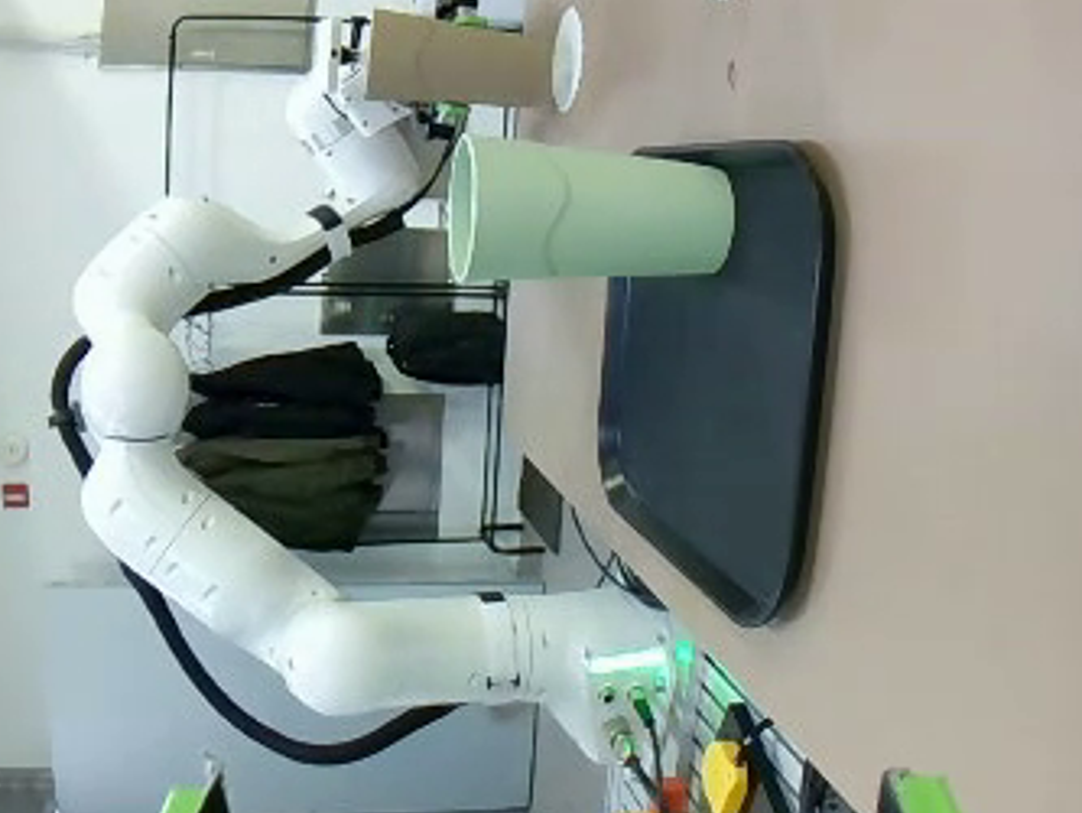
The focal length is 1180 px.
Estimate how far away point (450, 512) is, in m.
4.798
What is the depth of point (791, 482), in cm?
58.4
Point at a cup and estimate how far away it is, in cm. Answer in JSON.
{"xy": [537, 213], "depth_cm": 63.4}
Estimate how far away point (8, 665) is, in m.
4.460
